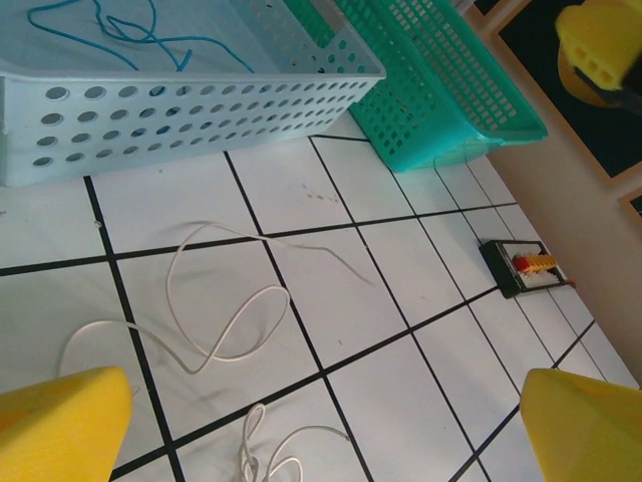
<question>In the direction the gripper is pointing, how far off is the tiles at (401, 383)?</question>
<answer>14.2 cm</answer>
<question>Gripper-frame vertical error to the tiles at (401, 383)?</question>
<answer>down by 14.4 cm</answer>
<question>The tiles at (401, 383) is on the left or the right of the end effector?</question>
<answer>right</answer>
